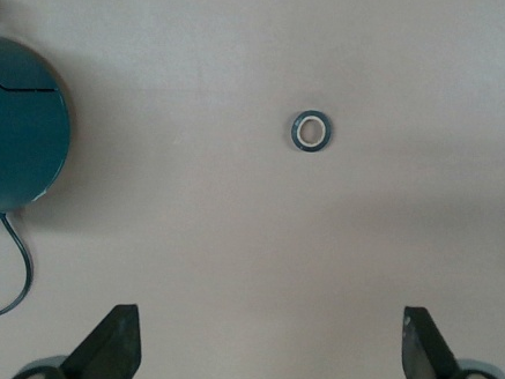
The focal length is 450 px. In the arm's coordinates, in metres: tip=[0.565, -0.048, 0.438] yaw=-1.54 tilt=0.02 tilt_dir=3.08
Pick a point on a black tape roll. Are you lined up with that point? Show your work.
Black tape roll: pixel (307, 116)
Spot straight below the gripper: (292, 178)
Gap right in the image ≈ 0.023 m
Gap up in the image ≈ 0.083 m
Image right, in the arm's axes = (cos(yaw), sin(yaw)) = (cos(-1.54), sin(-1.54)) = (0.031, -1.000)
Image up, in the arm's axes = (-sin(yaw), cos(yaw)) = (1.000, 0.031)
Move = gap right · image right + gap up · image up = 0.023 · (0.031, -1.000) + 0.083 · (1.000, 0.031) = (0.084, -0.020) m
New position = tip + move = (0.565, -0.048) + (0.084, -0.020) = (0.649, -0.068) m
Distance to move = √(0.084² + (-0.020)²) = 0.086 m
Lined up (within 0.02 m)? 0.086 ≥ 0.02, so no
